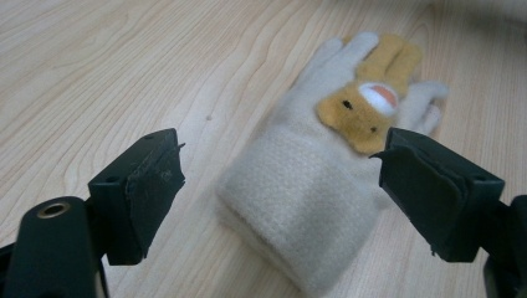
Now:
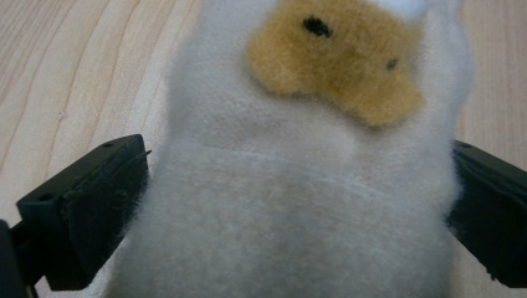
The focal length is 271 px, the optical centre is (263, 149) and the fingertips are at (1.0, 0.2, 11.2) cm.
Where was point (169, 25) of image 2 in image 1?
[273, 85]
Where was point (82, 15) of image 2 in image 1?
[226, 68]
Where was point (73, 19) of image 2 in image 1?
[221, 69]
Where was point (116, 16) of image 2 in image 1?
[244, 73]
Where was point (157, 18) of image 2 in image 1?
[267, 79]
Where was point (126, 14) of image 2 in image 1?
[250, 73]
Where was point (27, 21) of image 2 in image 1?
[197, 64]
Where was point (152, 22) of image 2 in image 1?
[264, 81]
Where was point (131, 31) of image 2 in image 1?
[252, 83]
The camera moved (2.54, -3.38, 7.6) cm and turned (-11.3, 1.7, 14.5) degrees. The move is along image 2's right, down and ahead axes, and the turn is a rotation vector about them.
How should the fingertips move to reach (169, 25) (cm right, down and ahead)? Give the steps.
Match in image 1: (273, 85)
Lens distortion: small
With the camera's turn undone = (273, 85) rotated by (11.3, -1.7, -14.5) degrees = (241, 26)
Disparity in x = 241 − 169 = 72 px
Pixels from centre = 241 − 263 = -22 px
Depth = (focal length × move right − pixels from centre × move ahead) ÷ disparity = (271 × 2.54 − (-22) × 7.6) ÷ 72 = (688.34 − (-167.2)) ÷ 72 = 855.54 ÷ 72 = 11.9 cm
Right of the camera = (x − centre x) × depth ÷ focal length = (169 − 263) × 11.9 ÷ 271 = -4.1 cm
Down from the camera = (y − centre y) × depth ÷ focal length = (25 − 149) × 11.9 ÷ 271 = -5.4 cm
From the fingertips = (right, down, depth) − fingertips = (-4.1, -5.4, 11.9) − (1.0, 0.2, 11.2) = (-5.1, -5.6, 0.7) cm
Between the fingers? no
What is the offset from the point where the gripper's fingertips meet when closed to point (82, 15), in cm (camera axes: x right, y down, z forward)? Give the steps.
Match in image 1: (226, 68)
Lens distortion: small
With the camera's turn undone = (226, 68) rotated by (11.3, -1.7, -14.5) degrees = (187, 20)
Disparity in x = 187 − 82 = 105 px
Pixels from centre = 187 − 263 = -76 px
Depth = (focal length × move right − pixels from centre × move ahead) ÷ disparity = (271 × 2.54 − (-76) × 7.6) ÷ 105 = (688.34 − (-577.6)) ÷ 105 = 1265.94 ÷ 105 = 12.1 cm
Right of the camera ≈ -8.2 cm
Down from the camera ≈ -6.1 cm
From the fingertips = (right, down, depth) − fingertips = (-8.2, -6.1, 12.1) − (1.0, 0.2, 11.2) = (-9.2, -6.3, 0.9) cm
Between the fingers? no
